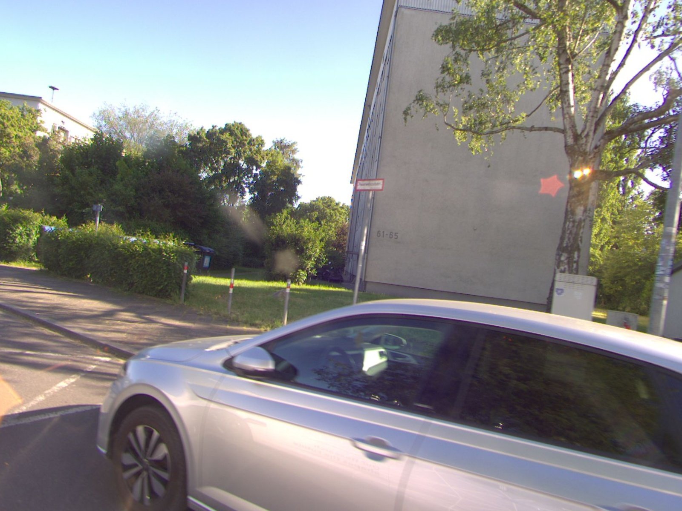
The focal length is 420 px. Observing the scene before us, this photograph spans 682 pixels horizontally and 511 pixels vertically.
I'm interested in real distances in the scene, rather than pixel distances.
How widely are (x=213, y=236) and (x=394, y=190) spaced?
12338 mm

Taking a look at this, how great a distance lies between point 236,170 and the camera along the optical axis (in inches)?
1766

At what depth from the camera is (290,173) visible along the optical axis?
51.9 meters

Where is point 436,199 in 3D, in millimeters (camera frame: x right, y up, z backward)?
(4635, 2584, -20588)

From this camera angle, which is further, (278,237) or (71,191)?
(71,191)

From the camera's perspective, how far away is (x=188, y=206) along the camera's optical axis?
22927 millimetres

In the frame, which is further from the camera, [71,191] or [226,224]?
[226,224]

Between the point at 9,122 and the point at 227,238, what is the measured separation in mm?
29468

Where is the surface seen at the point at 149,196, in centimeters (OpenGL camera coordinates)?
(-981, 289, -2148)

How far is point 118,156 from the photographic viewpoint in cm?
2449

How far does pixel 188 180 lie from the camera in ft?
78.5

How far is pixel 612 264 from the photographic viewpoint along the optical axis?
141 ft

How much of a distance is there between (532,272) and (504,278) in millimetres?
1411

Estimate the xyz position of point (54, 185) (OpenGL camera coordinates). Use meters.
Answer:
(-16.20, 3.78, -23.65)

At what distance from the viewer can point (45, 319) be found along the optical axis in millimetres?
7060

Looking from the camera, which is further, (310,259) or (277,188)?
(277,188)

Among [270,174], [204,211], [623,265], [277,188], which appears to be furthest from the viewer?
[277,188]

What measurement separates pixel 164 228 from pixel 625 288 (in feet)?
164

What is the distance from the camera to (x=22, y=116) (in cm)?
4405

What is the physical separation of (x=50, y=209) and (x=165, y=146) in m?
6.81

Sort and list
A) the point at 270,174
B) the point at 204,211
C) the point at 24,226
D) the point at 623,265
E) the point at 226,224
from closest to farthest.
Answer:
the point at 24,226, the point at 204,211, the point at 226,224, the point at 623,265, the point at 270,174

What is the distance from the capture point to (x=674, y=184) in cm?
503

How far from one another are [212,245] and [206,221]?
1.69 meters
